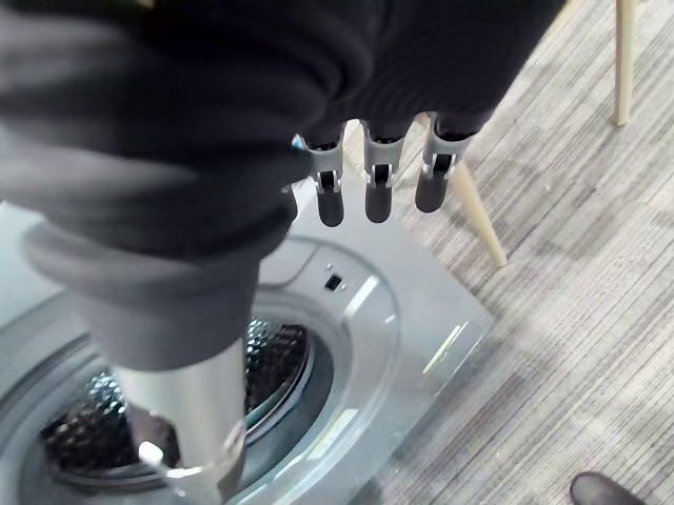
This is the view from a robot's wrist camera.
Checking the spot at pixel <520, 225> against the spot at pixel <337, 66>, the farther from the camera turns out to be the spot at pixel <520, 225>.
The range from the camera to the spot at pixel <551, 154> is 69.0 cm.
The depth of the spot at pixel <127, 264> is 5.5 cm.
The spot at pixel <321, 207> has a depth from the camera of 17.4 cm.
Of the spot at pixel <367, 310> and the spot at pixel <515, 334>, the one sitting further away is the spot at pixel <515, 334>.
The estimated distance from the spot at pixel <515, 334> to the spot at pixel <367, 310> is 38.3 cm.
